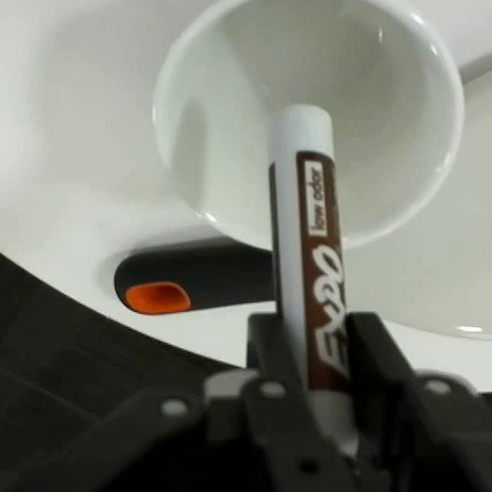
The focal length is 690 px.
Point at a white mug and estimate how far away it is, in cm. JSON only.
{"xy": [308, 39], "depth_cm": 26.4}
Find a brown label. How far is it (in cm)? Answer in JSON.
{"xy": [325, 310], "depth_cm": 16.2}
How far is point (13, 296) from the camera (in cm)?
154.6
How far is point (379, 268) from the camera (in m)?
0.316
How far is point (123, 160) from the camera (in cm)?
33.6
